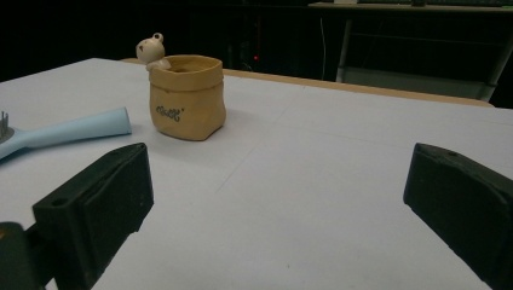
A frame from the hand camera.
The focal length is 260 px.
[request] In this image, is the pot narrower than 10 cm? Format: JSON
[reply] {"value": true}
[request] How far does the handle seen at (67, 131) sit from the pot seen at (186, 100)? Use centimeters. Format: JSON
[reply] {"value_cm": 13.7}
